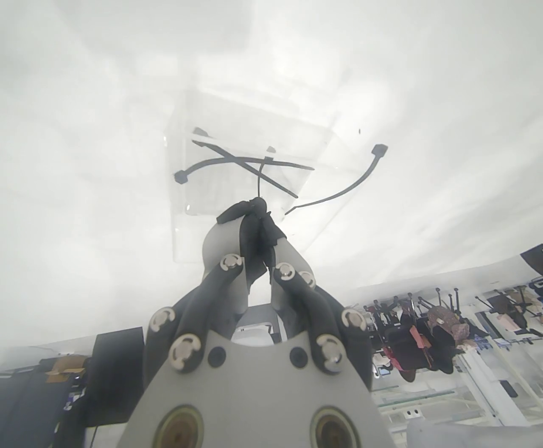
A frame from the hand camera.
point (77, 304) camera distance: 25.6 cm.
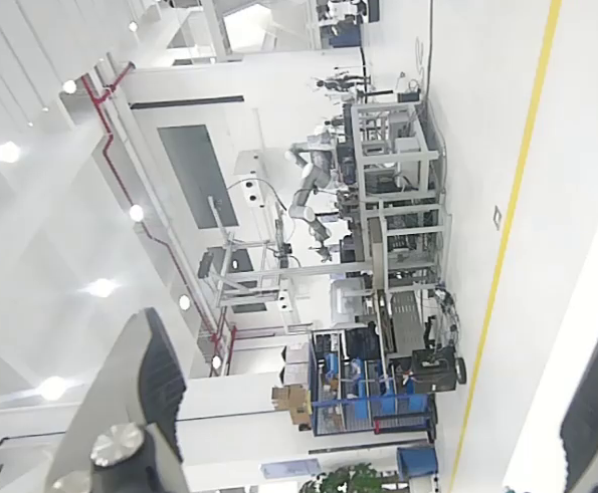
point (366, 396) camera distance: 564.7 cm.
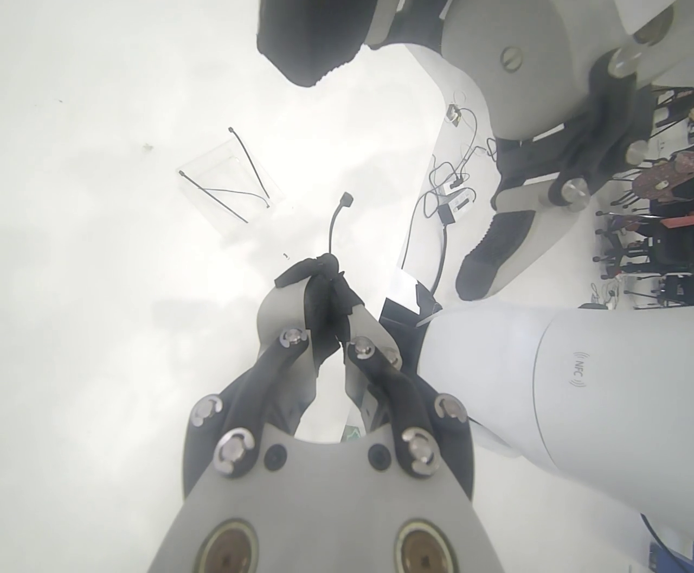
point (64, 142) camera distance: 26.1 cm.
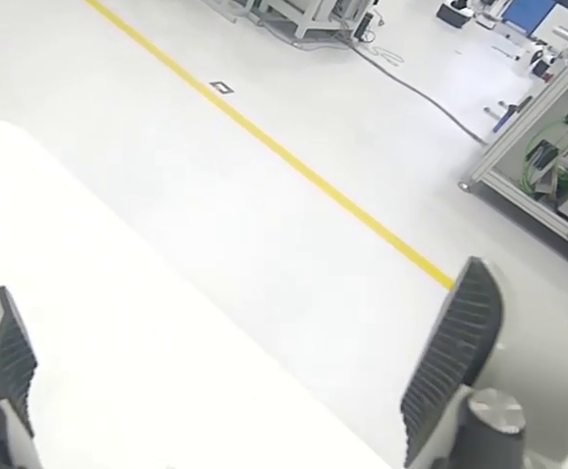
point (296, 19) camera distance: 380.1 cm.
